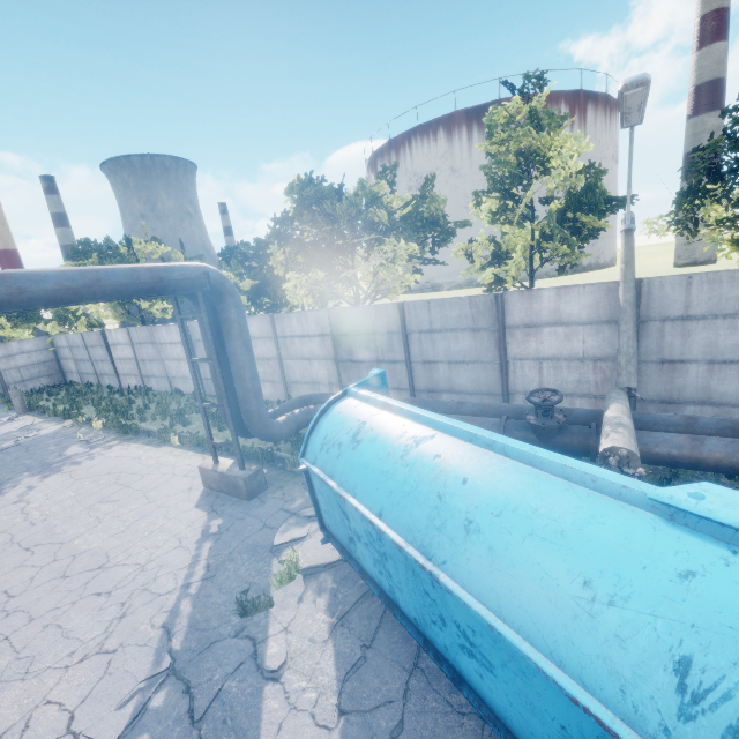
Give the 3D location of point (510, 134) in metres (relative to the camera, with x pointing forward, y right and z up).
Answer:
(14.59, 5.58, 9.28)

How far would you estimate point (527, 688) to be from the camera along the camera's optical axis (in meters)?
2.71

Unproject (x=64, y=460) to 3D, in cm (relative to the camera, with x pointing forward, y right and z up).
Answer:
(1262, -1044, -310)

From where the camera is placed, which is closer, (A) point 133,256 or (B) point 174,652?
(B) point 174,652

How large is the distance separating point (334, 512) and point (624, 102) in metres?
9.00

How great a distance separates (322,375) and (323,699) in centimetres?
1041

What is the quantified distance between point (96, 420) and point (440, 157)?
7124 centimetres

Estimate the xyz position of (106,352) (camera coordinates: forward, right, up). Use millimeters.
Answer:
(22734, -16163, 1030)

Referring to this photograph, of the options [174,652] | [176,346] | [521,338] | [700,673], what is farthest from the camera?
[176,346]

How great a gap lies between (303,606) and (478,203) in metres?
15.3

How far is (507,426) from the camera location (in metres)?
7.61

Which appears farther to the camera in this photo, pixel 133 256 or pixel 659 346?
pixel 133 256

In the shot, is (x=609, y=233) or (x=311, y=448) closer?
(x=311, y=448)

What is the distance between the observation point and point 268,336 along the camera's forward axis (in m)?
14.9

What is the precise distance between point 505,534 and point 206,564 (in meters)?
5.91

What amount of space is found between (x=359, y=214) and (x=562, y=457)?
466 inches

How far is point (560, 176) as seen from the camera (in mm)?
13930

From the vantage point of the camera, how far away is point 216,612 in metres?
5.57

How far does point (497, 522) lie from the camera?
9.98 ft

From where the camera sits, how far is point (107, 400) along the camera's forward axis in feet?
65.1

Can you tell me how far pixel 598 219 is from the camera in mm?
12648

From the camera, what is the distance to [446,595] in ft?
10.8

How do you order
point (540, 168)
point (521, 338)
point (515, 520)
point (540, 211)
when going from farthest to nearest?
1. point (540, 211)
2. point (540, 168)
3. point (521, 338)
4. point (515, 520)
